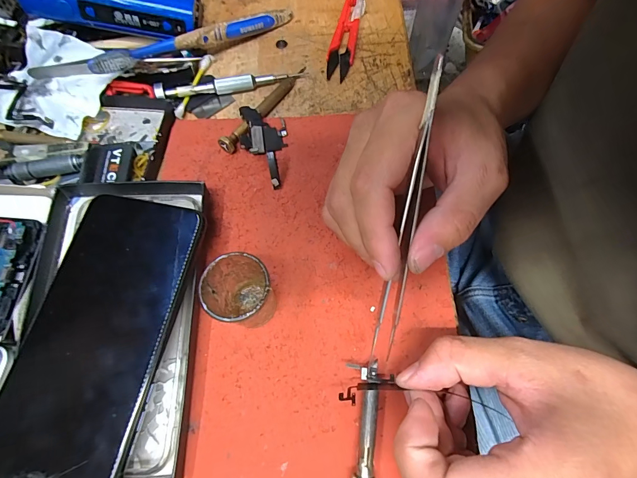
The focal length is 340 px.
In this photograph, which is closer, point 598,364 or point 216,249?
point 598,364

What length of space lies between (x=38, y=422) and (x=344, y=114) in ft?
0.902

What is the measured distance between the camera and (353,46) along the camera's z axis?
0.308m

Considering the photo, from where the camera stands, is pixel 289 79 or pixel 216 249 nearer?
pixel 216 249

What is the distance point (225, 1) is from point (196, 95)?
13.2 cm

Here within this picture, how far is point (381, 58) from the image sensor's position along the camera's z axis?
309 millimetres

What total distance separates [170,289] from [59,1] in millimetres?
255

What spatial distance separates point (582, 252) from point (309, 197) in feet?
0.783

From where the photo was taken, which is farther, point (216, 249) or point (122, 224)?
point (216, 249)

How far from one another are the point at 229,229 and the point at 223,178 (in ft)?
0.143

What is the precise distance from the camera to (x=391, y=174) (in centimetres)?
15.8

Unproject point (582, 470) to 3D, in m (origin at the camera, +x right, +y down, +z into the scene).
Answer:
(0.090, 0.079, 0.117)

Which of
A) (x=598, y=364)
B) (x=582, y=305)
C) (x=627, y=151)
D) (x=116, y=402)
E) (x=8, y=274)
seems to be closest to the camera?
(x=598, y=364)

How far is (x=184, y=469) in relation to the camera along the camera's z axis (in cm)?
18.5

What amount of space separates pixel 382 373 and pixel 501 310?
0.246 meters

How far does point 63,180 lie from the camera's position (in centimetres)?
26.4

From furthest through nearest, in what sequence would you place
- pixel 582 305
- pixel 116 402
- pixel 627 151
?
pixel 582 305, pixel 627 151, pixel 116 402

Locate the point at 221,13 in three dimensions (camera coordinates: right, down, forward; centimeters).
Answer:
(-9.7, -22.5, 34.2)

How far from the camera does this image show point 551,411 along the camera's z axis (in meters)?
0.138

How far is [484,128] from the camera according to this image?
0.183m

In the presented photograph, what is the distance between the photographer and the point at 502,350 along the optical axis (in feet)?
0.541

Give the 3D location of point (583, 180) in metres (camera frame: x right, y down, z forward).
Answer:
(0.220, -0.048, 0.285)

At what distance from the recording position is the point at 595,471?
11.7 cm
